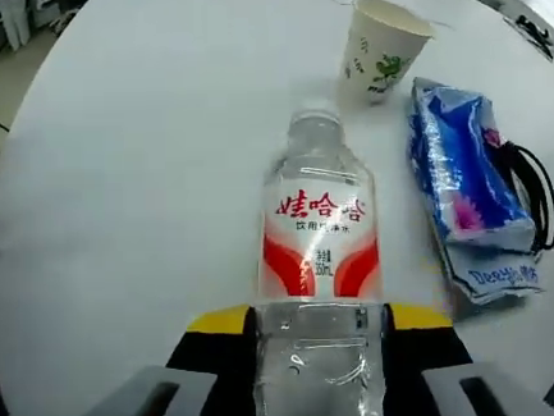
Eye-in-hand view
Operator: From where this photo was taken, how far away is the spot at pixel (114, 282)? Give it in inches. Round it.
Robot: 5 in
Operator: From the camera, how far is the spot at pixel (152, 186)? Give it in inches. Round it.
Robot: 7 in
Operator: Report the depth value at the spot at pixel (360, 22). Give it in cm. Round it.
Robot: 16 cm
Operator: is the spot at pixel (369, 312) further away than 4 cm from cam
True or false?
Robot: true
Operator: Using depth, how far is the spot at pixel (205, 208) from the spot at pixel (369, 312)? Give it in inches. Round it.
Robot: 4 in
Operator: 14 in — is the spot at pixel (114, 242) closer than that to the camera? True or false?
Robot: true
